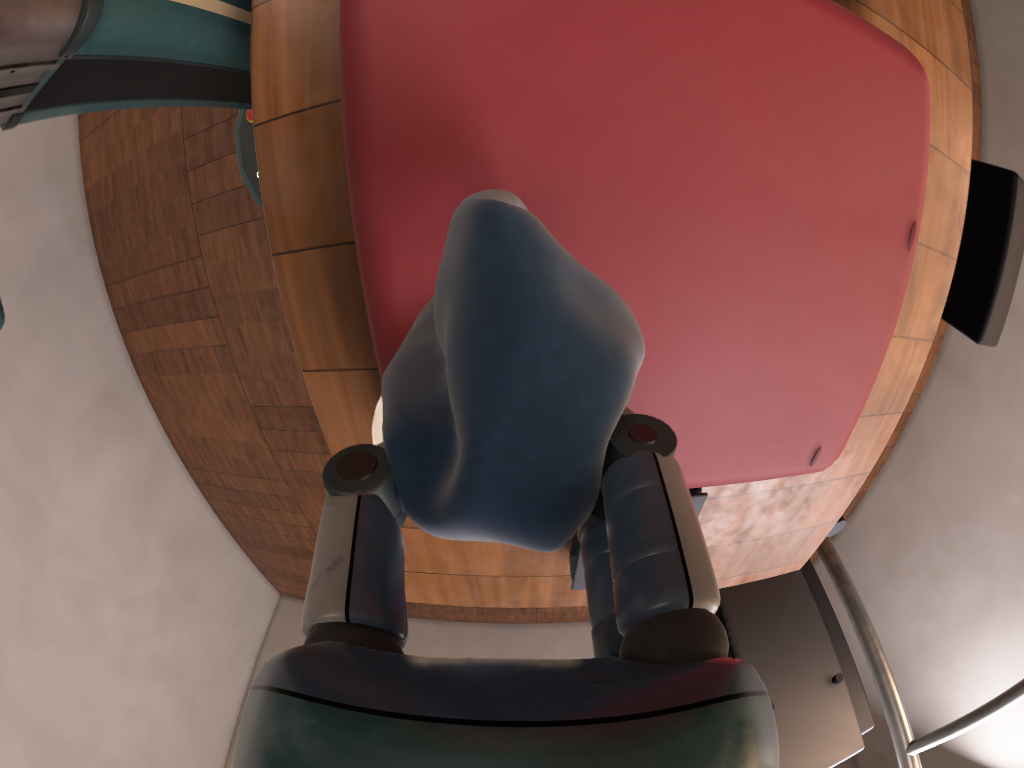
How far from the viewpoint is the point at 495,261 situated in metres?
0.071

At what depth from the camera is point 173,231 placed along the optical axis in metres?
0.955

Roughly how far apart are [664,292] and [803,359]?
0.143 metres

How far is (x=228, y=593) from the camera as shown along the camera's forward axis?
5.842ft

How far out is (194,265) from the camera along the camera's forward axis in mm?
1032

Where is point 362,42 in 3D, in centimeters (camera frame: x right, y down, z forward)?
(-8.5, -19.5, 14.9)

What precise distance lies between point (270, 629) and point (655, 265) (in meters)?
3.252

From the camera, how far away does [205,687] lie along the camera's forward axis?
4.214ft

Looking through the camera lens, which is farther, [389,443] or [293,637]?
[293,637]

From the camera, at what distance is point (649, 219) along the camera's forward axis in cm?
20.3

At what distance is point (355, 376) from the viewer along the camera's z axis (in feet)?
1.158

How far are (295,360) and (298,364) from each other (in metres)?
0.019

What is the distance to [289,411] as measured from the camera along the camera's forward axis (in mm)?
1363

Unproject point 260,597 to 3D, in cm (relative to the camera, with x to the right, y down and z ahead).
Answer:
(-182.5, 155.0, 210.2)

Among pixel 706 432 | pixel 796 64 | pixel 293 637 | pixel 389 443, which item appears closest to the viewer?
pixel 389 443

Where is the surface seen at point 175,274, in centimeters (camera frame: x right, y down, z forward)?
(-128.2, -41.7, 104.3)

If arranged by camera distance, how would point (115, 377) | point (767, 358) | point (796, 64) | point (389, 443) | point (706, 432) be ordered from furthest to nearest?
point (115, 377) → point (706, 432) → point (767, 358) → point (796, 64) → point (389, 443)

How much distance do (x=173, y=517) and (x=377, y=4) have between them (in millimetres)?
2412

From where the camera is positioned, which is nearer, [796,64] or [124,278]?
[796,64]

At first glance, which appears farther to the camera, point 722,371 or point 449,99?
point 722,371

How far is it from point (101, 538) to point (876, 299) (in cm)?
241.6

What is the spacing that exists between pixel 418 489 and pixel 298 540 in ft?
7.617

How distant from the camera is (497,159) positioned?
0.189 m
